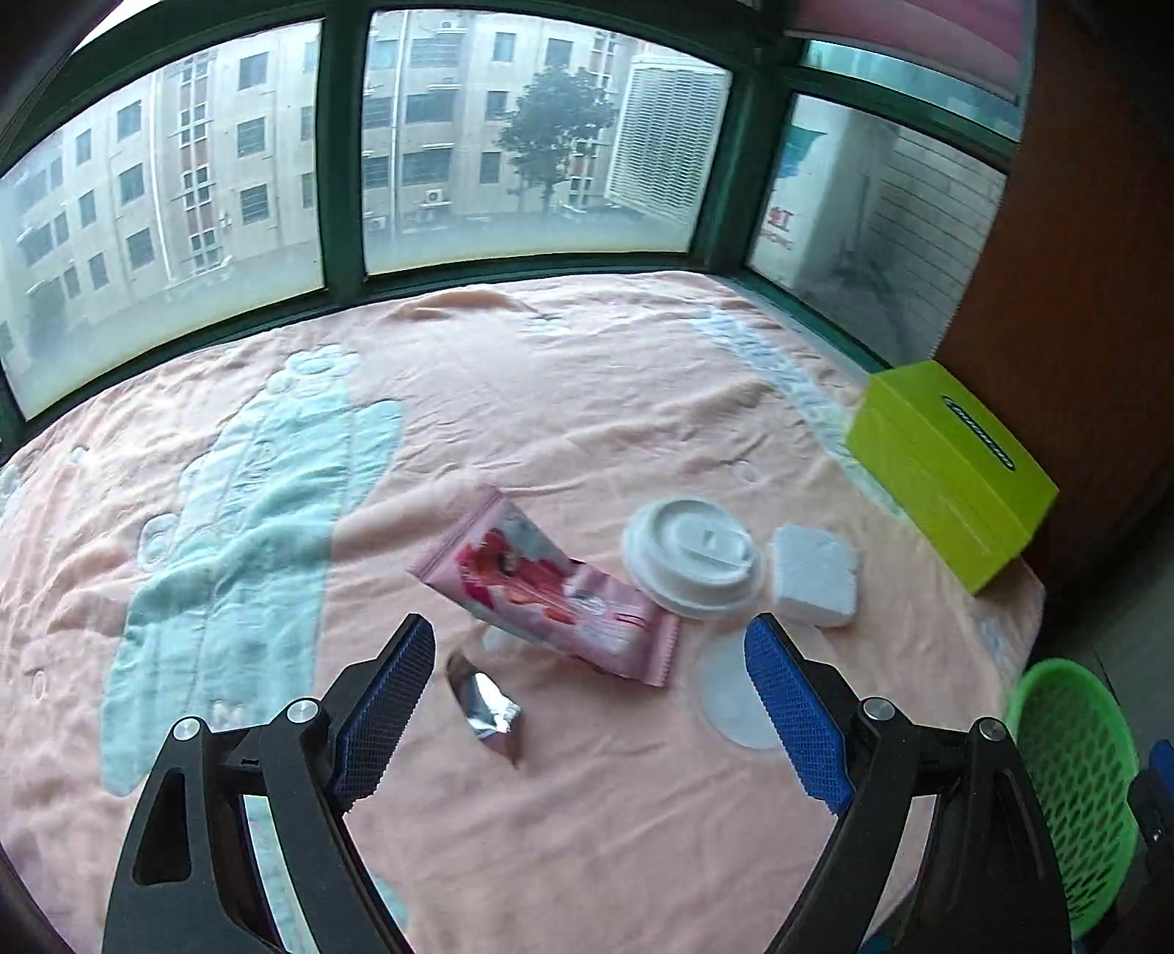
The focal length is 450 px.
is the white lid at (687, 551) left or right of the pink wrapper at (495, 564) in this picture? right
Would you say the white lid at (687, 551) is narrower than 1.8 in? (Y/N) N
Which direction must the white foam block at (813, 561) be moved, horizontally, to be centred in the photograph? left
